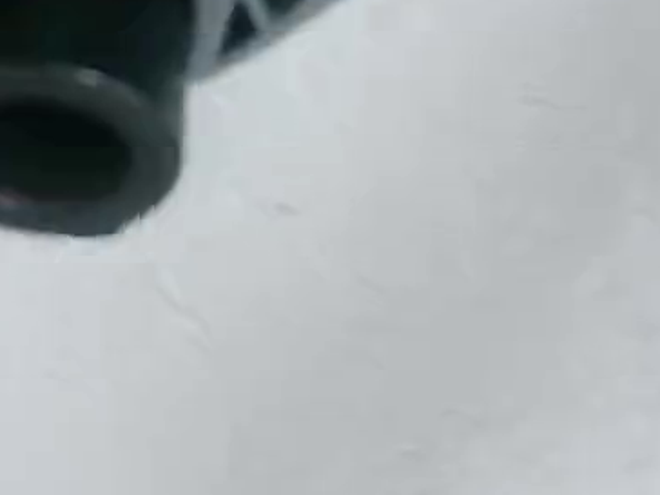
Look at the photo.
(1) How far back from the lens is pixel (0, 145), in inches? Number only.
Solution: 4.1
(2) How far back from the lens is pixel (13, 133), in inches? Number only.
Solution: 4.2
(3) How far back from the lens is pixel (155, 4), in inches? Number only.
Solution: 3.9
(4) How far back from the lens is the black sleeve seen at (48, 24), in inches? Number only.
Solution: 3.6
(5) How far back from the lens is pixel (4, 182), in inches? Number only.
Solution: 4.2
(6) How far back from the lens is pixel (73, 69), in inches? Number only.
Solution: 3.6
